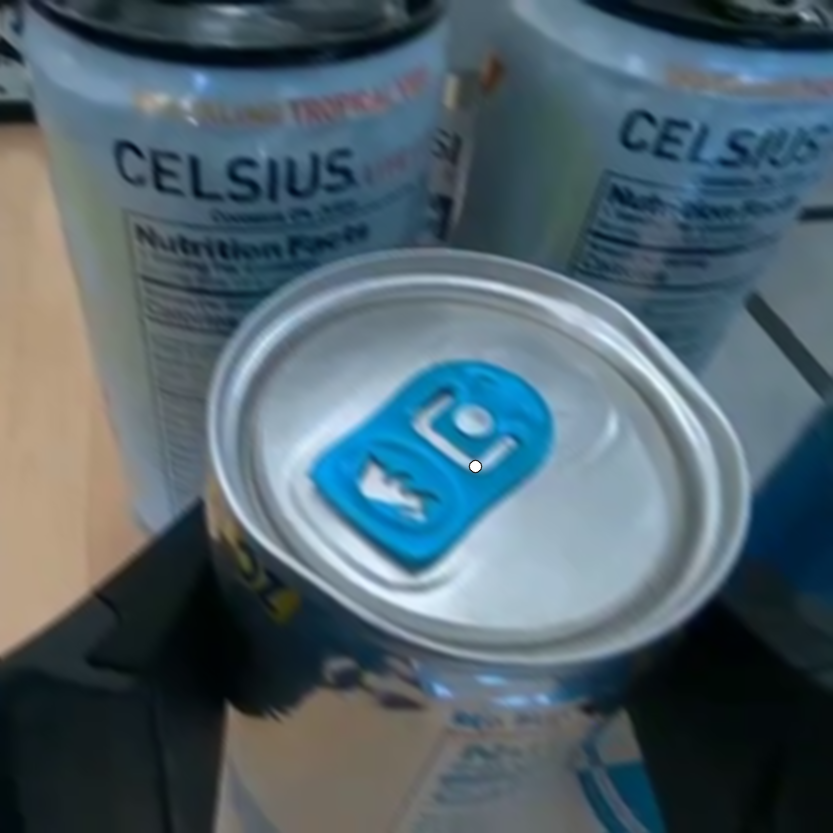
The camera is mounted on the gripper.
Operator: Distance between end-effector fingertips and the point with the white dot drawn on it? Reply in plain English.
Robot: I estimate 1.5 inches.
